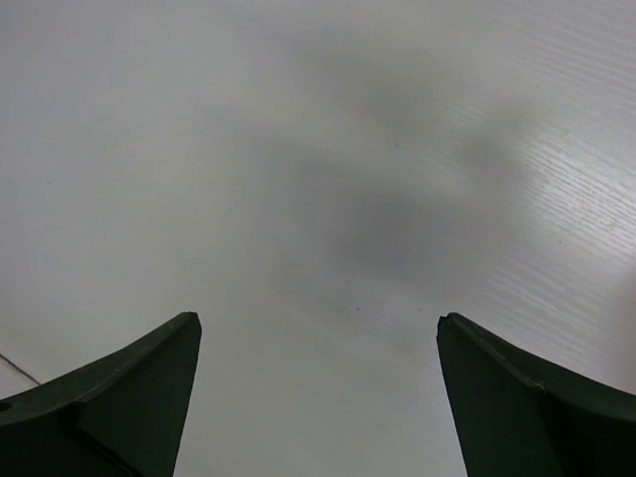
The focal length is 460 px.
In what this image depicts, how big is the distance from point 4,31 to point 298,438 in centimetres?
38.7

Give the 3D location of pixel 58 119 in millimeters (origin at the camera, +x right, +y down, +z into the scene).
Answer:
(-202, -93, 357)

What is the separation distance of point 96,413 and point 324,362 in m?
0.246

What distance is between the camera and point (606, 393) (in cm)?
8.0

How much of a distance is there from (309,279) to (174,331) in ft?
0.612

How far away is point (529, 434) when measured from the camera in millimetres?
83

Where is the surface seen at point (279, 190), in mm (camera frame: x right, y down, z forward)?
(-26, -31, 304)

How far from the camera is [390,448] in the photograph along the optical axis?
31.0 centimetres

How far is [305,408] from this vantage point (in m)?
0.328

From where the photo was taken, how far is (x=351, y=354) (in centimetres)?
30.7

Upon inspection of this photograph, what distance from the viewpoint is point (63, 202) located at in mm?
371

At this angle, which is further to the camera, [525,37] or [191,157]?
[191,157]

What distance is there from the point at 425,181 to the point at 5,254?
374 mm

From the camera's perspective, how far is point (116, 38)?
1.068ft

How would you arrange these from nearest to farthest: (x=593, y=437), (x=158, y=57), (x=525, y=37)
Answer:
(x=593, y=437)
(x=525, y=37)
(x=158, y=57)

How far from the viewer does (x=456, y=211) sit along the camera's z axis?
0.875 ft

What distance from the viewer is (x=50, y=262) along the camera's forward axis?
390 mm

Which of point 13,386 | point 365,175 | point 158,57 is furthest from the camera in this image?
point 13,386

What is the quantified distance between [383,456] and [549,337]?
0.142m

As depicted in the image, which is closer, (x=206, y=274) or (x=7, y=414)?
(x=7, y=414)

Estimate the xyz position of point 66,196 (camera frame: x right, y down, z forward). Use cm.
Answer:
(-20.3, -3.4, 36.9)

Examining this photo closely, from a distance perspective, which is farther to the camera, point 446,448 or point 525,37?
point 446,448

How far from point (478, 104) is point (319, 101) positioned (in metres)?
0.094
